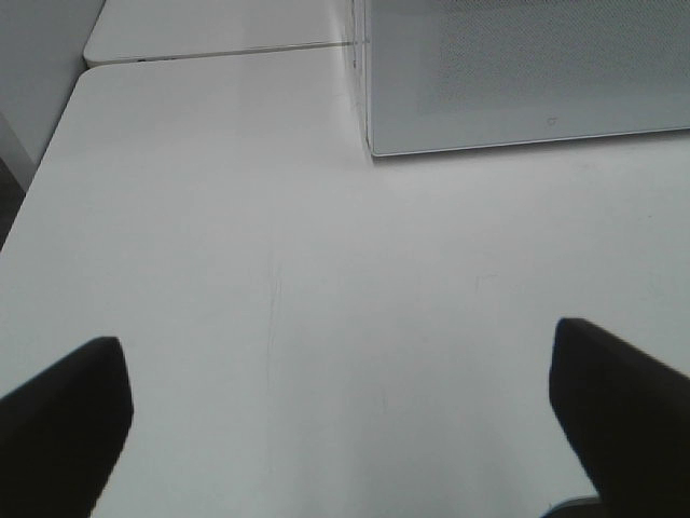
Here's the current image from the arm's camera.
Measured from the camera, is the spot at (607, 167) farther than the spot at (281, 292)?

Yes

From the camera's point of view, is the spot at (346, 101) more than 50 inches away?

No

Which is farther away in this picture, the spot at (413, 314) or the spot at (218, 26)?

The spot at (218, 26)

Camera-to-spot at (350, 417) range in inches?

14.7 inches

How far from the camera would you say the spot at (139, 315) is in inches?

17.3 inches

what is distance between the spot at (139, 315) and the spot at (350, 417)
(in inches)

7.7 inches

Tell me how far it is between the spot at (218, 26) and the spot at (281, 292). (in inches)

18.7 inches

